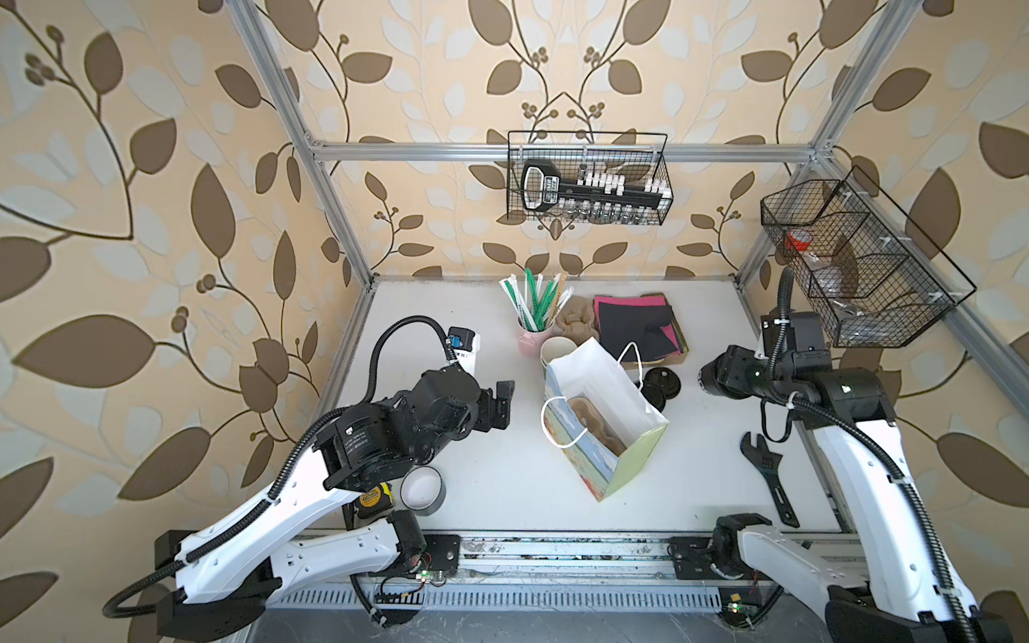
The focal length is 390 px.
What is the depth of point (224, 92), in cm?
70.8
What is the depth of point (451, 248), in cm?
117.8
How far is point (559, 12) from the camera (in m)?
0.742
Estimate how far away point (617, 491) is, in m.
0.834
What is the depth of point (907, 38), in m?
0.733
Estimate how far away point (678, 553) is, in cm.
75.2
